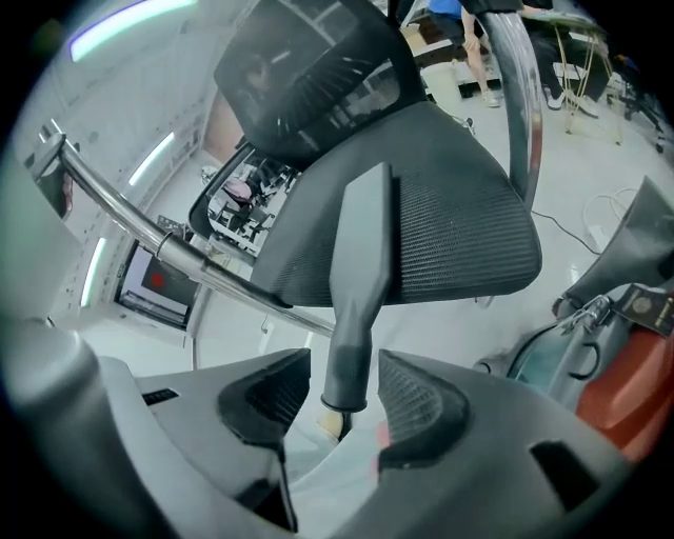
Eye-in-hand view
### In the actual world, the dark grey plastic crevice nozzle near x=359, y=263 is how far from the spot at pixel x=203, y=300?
approx. 222.1in

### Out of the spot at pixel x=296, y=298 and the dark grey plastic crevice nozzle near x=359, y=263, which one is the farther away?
the spot at pixel x=296, y=298

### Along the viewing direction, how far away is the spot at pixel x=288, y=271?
approx. 9.8in

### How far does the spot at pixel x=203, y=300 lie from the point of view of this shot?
approx. 153.0in

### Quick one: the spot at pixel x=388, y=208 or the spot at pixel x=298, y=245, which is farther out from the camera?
the spot at pixel x=298, y=245

